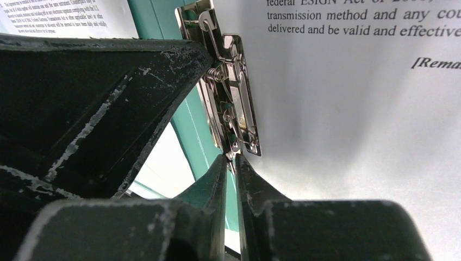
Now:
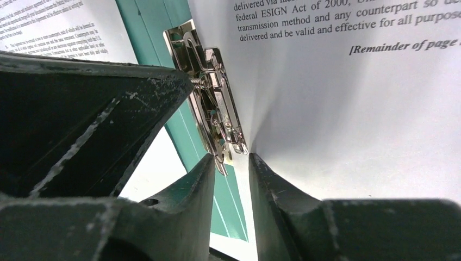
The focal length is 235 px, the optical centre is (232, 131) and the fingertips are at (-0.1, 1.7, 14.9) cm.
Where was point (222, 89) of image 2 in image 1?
[240, 84]
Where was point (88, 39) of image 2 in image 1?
[85, 8]
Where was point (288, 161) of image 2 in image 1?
[304, 172]
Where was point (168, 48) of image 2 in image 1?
[179, 27]
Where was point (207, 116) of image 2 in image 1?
[220, 109]
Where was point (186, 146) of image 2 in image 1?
[192, 142]
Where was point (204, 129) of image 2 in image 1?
[215, 124]
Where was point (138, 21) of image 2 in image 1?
out of view
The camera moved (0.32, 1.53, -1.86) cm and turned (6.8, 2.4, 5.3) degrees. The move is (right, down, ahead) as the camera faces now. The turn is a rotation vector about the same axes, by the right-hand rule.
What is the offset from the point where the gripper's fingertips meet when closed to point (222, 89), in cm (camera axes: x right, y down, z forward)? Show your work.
In image 1: (240, 84)
Lens distortion: small
Without the rotation = (240, 84) rotated by (-6.8, -2.4, -5.3) degrees = (227, 112)
Disparity in y = 112 − 89 = 23 px
Pixels from centre = 112 − 131 = -19 px
Depth = (focal length × move down − pixels from centre × move ahead) / disparity = (235 × 1.53 − (-19) × (-1.86)) / 23 = (359.55 − 35.34) / 23 = 324.21 / 23 = 14.1 cm
Right of the camera = (x − centre x) × depth / focal length = (222 − 232) × 14.1 / 235 = -0.6 cm
Down from the camera = (y − centre y) × depth / focal length = (89 − 131) × 14.1 / 235 = -2.5 cm
From the fingertips = (right, down, depth) − fingertips = (-0.6, -2.5, 14.1) − (-0.1, 1.7, 14.9) = (-0.5, -4.2, -0.8) cm
If I closed now, would that point be between the fingertips? no
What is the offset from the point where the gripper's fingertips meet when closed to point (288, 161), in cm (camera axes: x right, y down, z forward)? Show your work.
In image 1: (304, 172)
Lens distortion: small
Without the rotation = (304, 172) rotated by (-6.8, -2.4, -5.3) degrees = (300, 194)
Disparity in y = 194 − 161 = 33 px
Pixels from centre = 194 − 131 = 63 px
Depth = (focal length × move down − pixels from centre × move ahead) / disparity = (235 × 1.53 − 63 × (-1.86)) / 33 = (359.55 − (-117.18)) / 33 = 476.73 / 33 = 14.4 cm
Right of the camera = (x − centre x) × depth / focal length = (288 − 232) × 14.4 / 235 = 3.4 cm
Down from the camera = (y − centre y) × depth / focal length = (161 − 131) × 14.4 / 235 = 1.8 cm
From the fingertips = (right, down, depth) − fingertips = (3.4, 1.8, 14.4) − (-0.1, 1.7, 14.9) = (3.5, 0.1, -0.5) cm
If I closed now, would that point be between the fingertips? maybe
